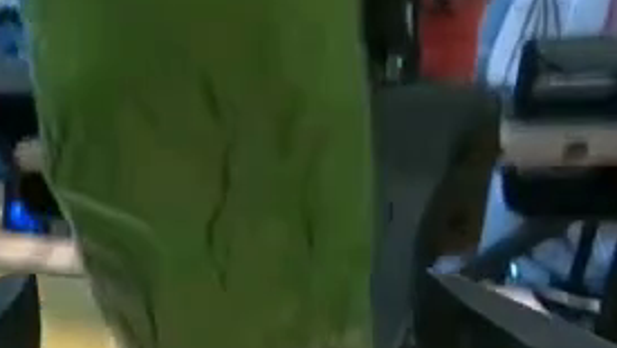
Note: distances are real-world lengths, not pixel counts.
The distance from the spot at pixel 205,340 to the spot at pixel 438,153 is 9.8 centimetres.
The distance between the lens and the spot at pixel 245,106 is 8.5 centimetres.
In this image, the depth of the spot at pixel 389,138 is roughly 18.3 centimetres.
From the viewpoint of this photo, the spot at pixel 566,77 is 21.1 centimetres away.
From the spot at pixel 566,77 to the spot at pixel 422,245 it is 6.5 centimetres.
